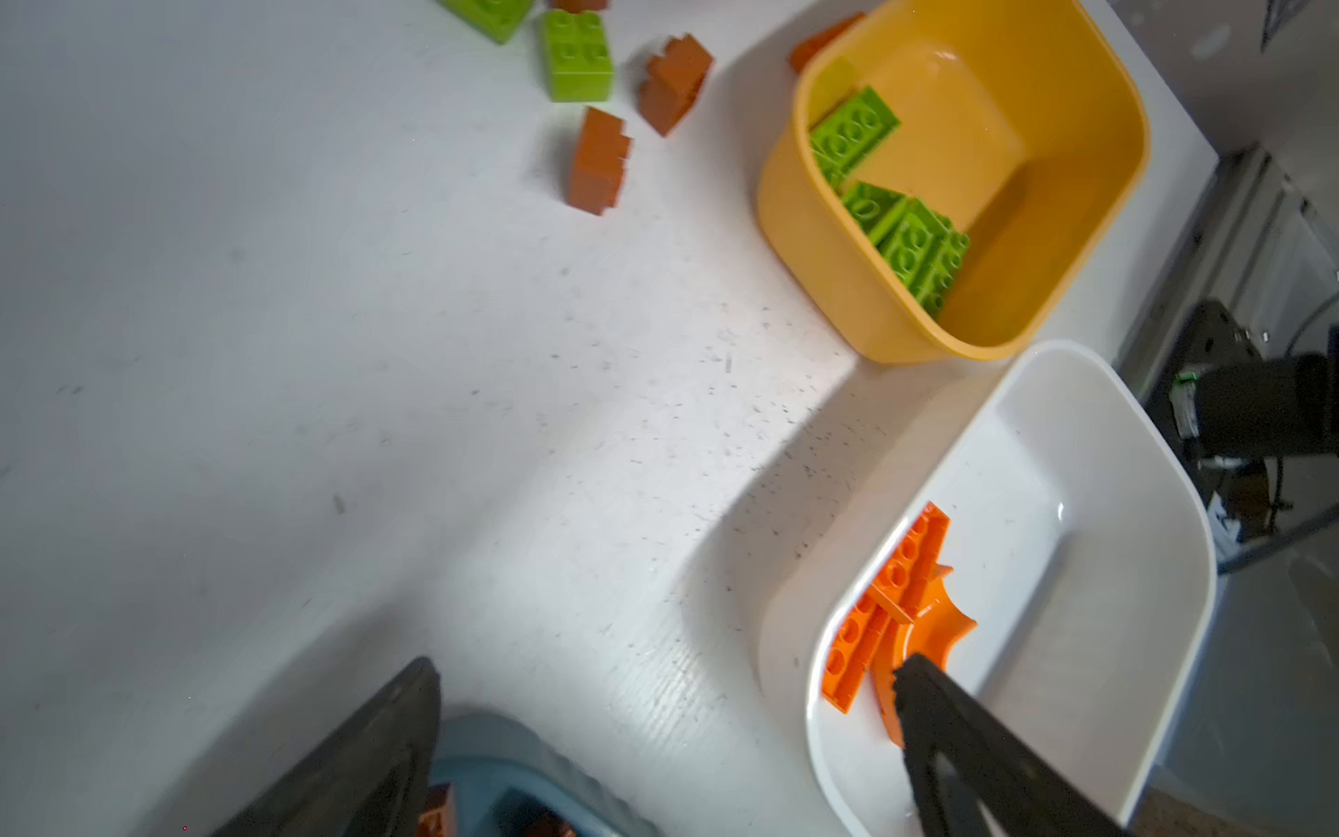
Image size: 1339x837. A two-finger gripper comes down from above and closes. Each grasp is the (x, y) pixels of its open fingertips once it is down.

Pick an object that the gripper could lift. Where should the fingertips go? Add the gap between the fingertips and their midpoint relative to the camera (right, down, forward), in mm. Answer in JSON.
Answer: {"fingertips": [[634, 66], [701, 127]], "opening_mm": 47, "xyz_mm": [0, -160, 260]}

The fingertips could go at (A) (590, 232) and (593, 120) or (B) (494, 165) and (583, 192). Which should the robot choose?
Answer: A

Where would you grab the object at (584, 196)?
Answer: [[552, 160], [640, 193]]

